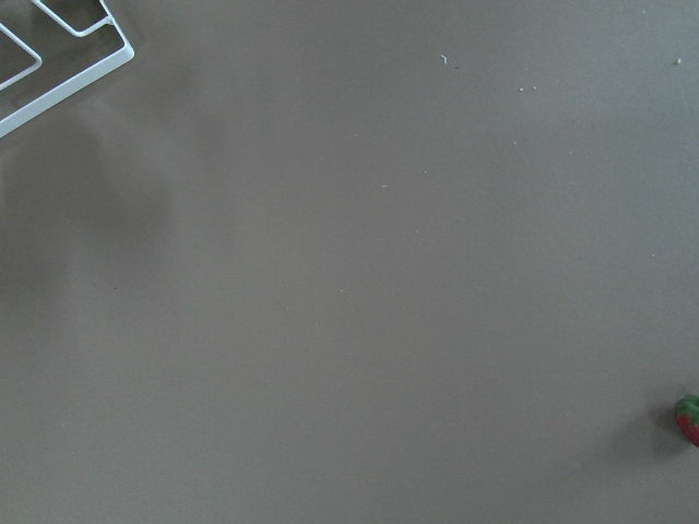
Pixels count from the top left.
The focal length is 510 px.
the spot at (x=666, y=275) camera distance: 36.1 centimeters
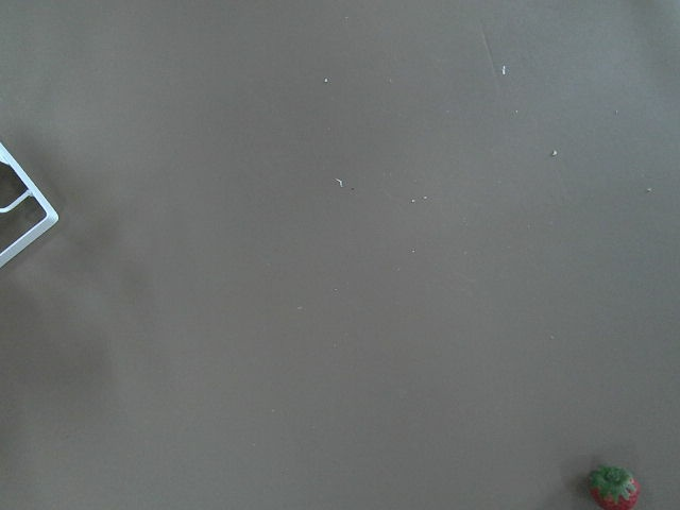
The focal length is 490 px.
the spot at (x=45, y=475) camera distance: 37.1 centimeters
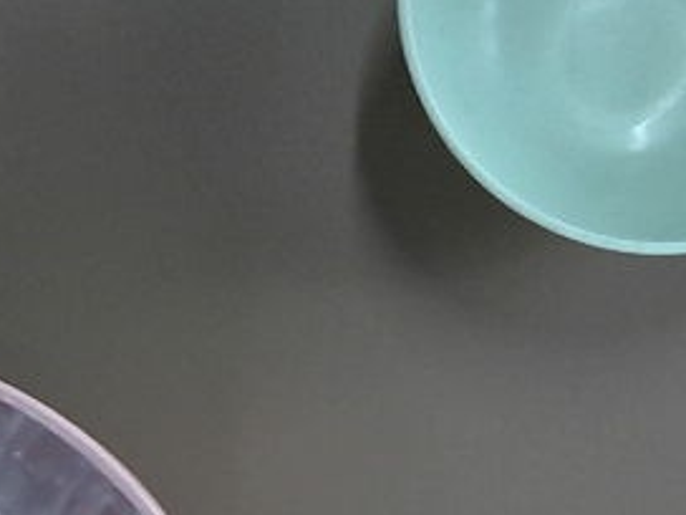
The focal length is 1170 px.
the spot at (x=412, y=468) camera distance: 35.0 centimeters
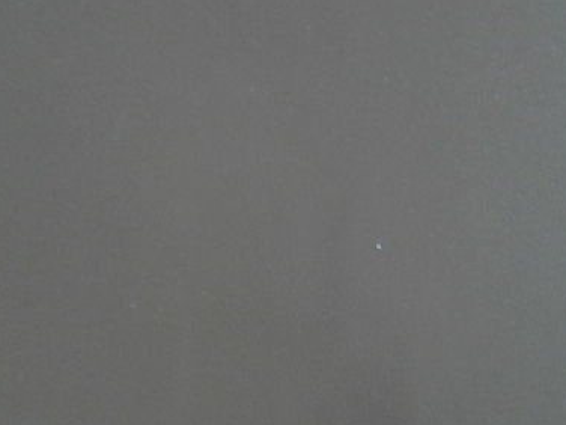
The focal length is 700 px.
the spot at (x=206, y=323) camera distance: 17.9 centimeters
